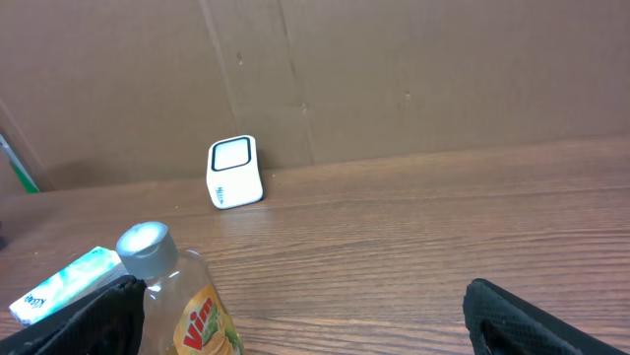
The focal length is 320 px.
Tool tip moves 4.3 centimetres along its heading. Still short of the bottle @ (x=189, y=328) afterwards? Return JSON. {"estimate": true}
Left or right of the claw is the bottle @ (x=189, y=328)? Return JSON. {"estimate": "left"}
